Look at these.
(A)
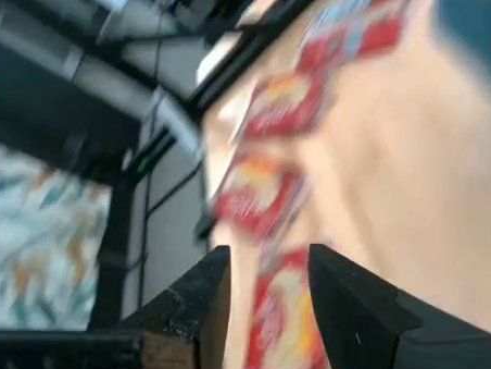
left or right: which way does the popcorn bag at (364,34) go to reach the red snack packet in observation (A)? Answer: Left
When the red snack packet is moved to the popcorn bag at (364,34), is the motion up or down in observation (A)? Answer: Up
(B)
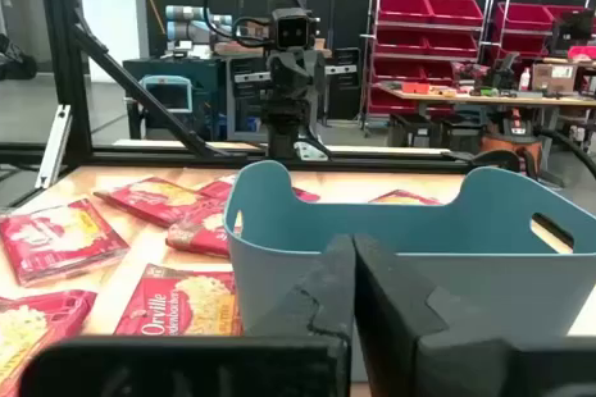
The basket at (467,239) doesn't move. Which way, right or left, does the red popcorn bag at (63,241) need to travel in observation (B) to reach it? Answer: Right
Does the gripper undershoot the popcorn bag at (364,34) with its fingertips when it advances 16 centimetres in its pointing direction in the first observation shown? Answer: Yes
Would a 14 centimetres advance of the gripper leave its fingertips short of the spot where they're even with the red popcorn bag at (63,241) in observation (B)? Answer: Yes
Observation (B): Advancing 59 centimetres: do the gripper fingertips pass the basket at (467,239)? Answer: Yes
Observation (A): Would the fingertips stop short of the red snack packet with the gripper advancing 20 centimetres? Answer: Yes
